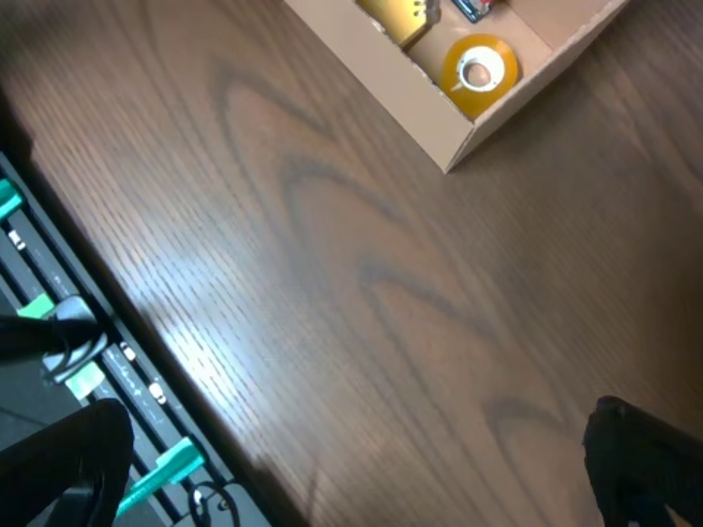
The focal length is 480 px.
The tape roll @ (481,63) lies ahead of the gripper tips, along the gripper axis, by 31.8 centimetres.
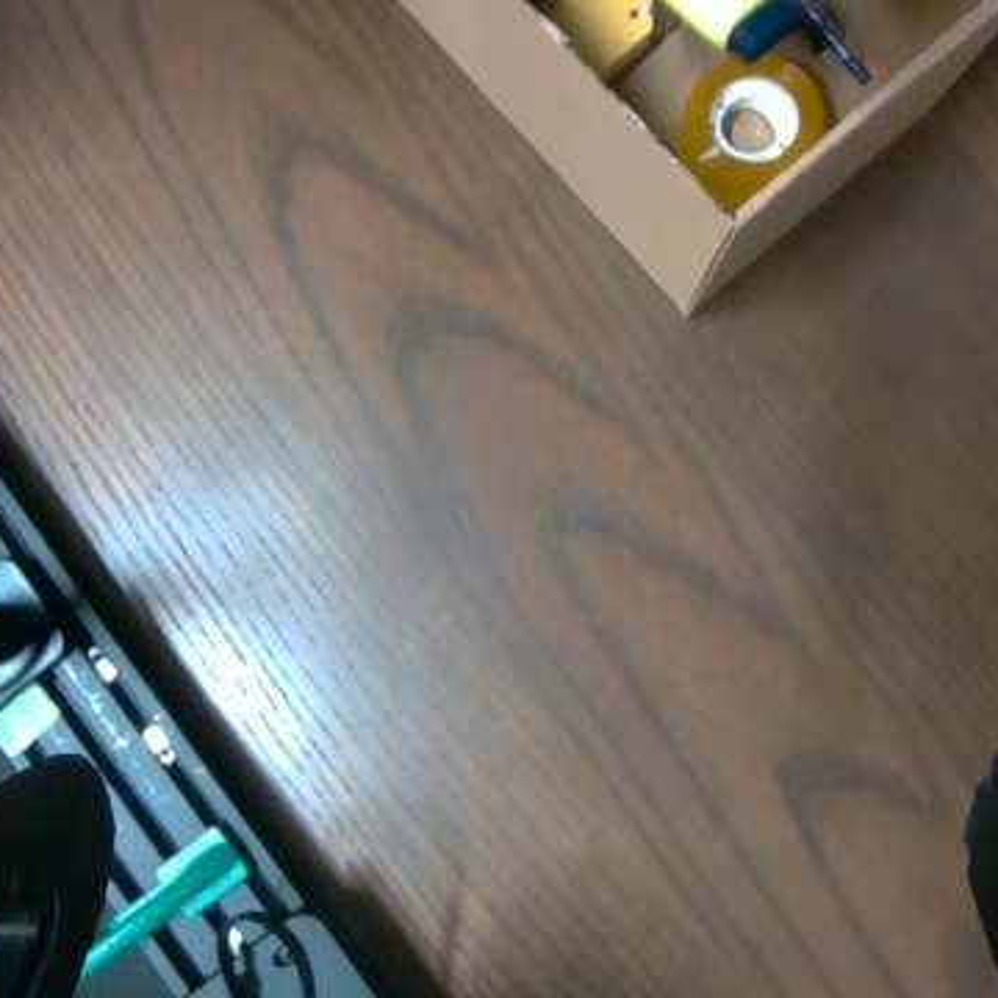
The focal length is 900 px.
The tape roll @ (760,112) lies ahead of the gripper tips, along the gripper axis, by 31.6 centimetres.
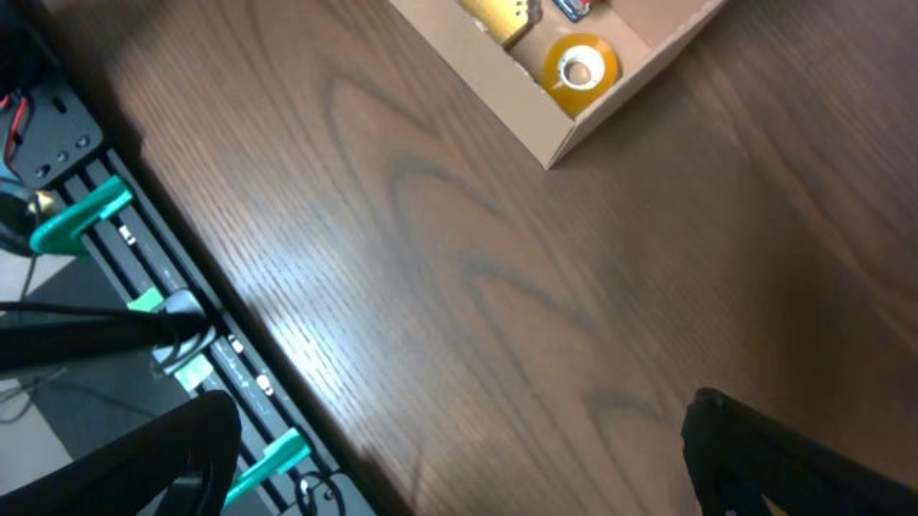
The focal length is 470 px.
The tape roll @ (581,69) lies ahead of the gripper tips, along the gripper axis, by 31.6 centimetres.
